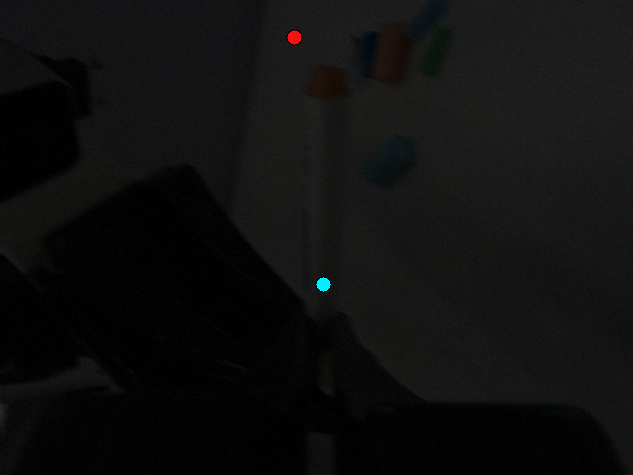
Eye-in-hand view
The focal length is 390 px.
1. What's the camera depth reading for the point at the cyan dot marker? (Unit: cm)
12.8 cm
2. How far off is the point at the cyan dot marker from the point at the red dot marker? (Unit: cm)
42.7 cm
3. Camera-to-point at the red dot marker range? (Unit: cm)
46.4 cm
